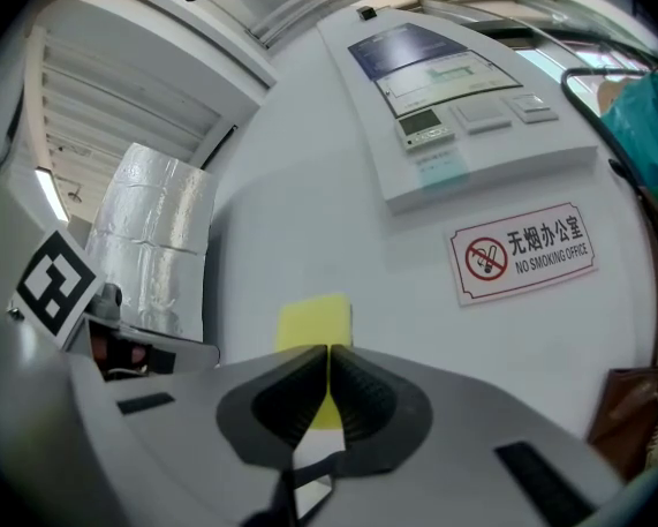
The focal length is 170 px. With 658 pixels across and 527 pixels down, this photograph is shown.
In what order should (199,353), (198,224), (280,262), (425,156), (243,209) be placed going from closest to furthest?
(199,353), (425,156), (280,262), (198,224), (243,209)

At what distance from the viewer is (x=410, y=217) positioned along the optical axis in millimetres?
285

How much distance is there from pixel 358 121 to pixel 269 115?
0.678 m

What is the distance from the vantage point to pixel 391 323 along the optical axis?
26.8 centimetres

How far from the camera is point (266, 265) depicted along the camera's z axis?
454 millimetres

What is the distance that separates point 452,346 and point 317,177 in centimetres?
46.0

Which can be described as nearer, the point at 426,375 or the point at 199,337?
the point at 426,375

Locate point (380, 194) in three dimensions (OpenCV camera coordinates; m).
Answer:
(0.103, -0.137, 0.323)

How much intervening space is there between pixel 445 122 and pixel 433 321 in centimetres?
33.5

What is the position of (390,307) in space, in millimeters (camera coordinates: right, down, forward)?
(101, 73, 275)

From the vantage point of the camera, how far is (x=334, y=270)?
34.5cm

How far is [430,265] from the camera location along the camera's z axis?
0.836ft

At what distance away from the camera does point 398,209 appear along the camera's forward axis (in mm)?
288

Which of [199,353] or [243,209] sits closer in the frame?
[199,353]

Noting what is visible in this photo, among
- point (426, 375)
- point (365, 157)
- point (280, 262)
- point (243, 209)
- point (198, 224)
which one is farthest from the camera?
point (243, 209)

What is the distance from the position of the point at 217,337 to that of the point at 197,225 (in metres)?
0.393

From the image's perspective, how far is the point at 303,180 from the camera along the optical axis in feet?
1.478

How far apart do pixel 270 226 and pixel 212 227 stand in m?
0.476

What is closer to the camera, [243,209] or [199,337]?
[199,337]

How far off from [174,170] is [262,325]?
61.0 cm

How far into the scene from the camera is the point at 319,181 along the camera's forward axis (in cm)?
41.6

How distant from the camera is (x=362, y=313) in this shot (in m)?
0.298

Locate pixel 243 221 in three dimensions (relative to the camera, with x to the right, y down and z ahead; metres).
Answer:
(-0.306, -0.148, 0.577)
